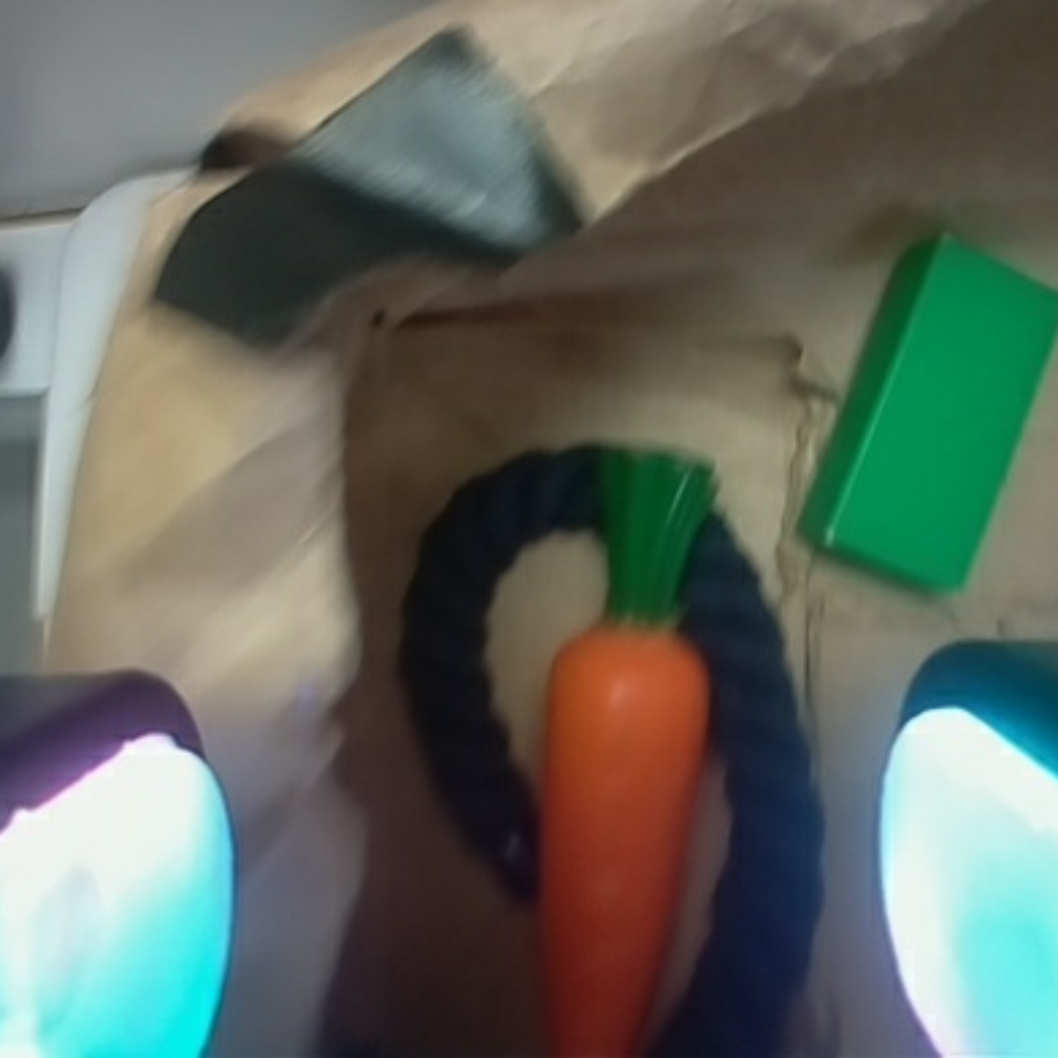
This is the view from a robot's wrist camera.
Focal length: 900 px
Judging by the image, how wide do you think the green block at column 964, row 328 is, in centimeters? My estimate is 3.1 centimeters.
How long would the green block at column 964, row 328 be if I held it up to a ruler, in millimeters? My estimate is 61 millimeters.
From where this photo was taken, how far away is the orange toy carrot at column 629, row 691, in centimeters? 15.0 centimeters or so.
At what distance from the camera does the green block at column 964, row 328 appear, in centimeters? Its depth is about 16.1 centimeters.
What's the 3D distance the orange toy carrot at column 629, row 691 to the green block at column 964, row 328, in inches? It's about 3.5 inches.
